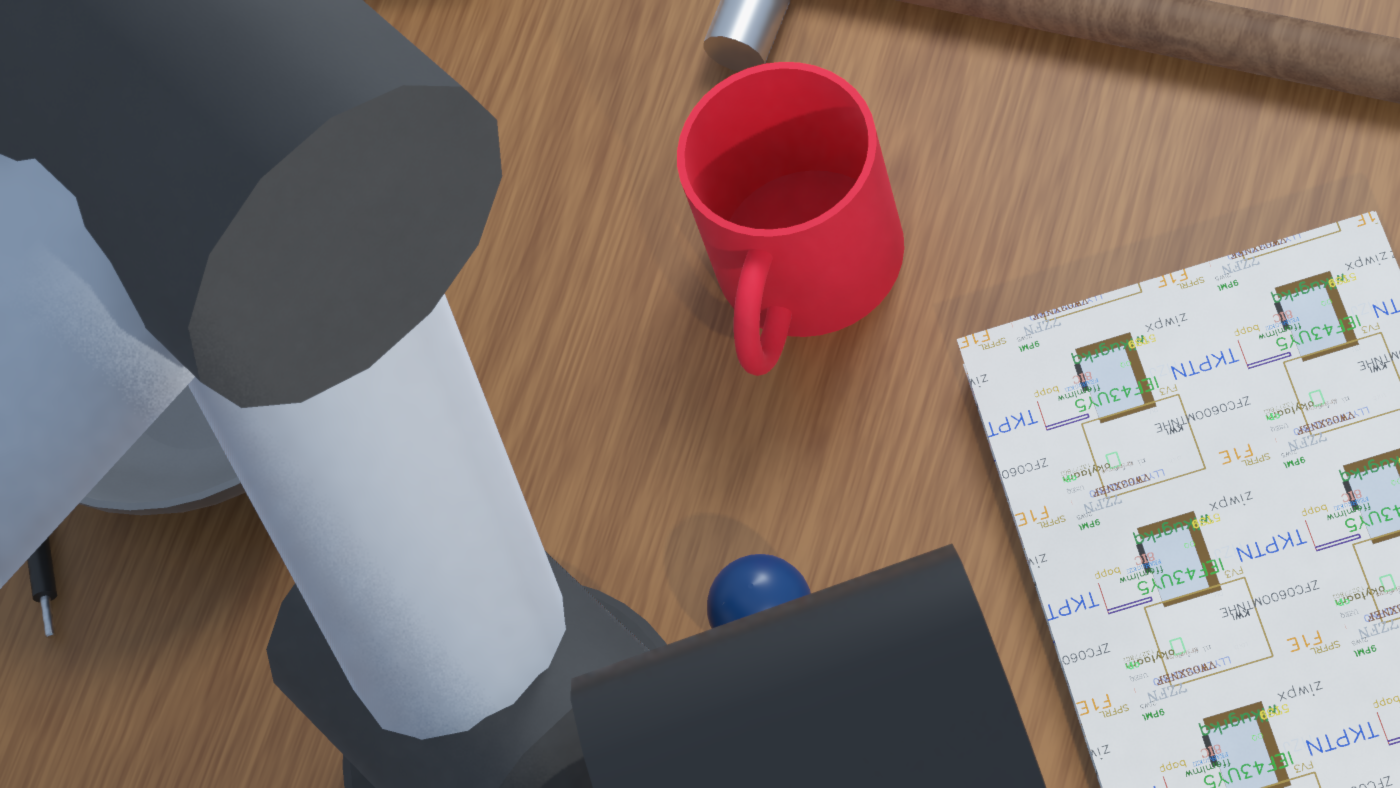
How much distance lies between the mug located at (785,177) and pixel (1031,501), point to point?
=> Close to 19 cm.
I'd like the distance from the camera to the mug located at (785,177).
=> Somewhere near 134 cm.
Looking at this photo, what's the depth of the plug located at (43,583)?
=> Somewhere near 131 cm.
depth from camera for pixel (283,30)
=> The depth is 82 cm.
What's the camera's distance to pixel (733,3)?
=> Looks like 136 cm.
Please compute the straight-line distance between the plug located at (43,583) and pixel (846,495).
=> Estimated: 32 cm.
